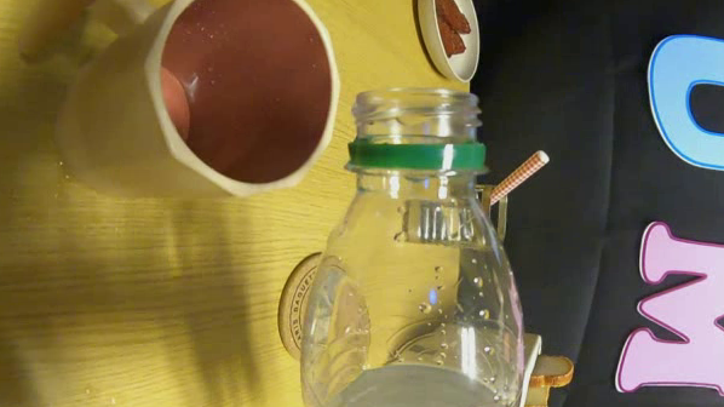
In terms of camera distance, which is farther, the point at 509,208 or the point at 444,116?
the point at 509,208

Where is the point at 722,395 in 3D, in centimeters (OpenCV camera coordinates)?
(65.8, 38.6, 41.3)

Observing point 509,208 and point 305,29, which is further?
point 509,208

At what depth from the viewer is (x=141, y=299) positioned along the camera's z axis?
191mm

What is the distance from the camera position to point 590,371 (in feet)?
1.85

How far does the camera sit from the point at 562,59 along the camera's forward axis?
0.63 m

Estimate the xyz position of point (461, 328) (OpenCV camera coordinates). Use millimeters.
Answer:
(23, 34, 87)

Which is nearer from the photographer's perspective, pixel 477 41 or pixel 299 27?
pixel 299 27

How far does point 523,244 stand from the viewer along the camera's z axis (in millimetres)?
647

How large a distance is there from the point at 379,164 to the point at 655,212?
25.61 inches

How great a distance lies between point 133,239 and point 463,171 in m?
0.18

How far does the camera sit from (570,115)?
62.0 centimetres

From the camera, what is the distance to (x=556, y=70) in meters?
0.64

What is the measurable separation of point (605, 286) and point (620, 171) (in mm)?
230

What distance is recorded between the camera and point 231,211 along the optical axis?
25.4 cm

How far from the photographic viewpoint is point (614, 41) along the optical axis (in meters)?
0.58

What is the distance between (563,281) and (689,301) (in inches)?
9.47
